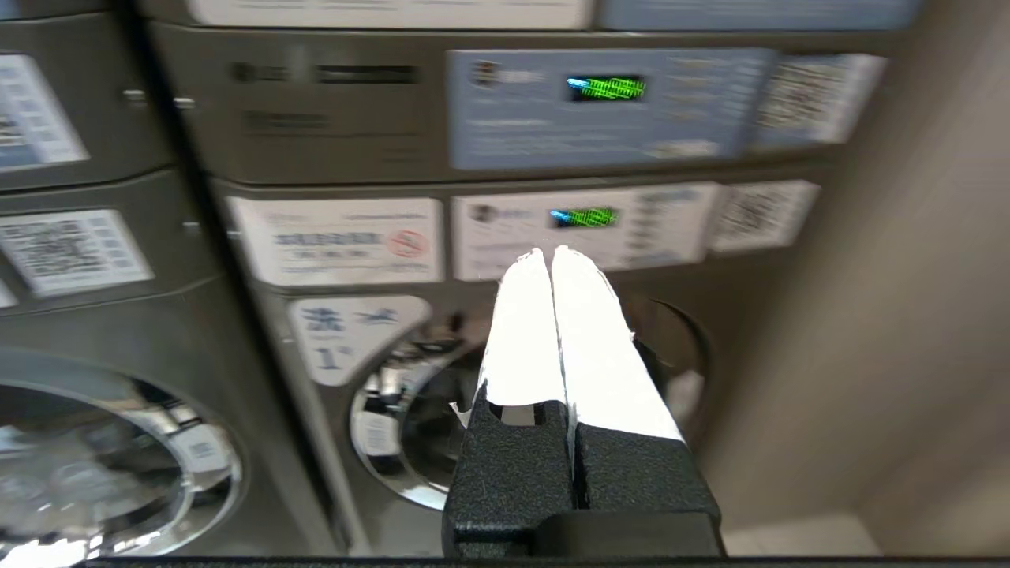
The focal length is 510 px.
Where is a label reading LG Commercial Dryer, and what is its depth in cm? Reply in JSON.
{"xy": [334, 241], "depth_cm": 51.7}
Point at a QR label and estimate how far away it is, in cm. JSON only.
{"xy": [766, 210], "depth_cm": 62.1}
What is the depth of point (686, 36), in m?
0.448
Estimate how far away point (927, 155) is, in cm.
57.8
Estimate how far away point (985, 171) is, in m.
0.616
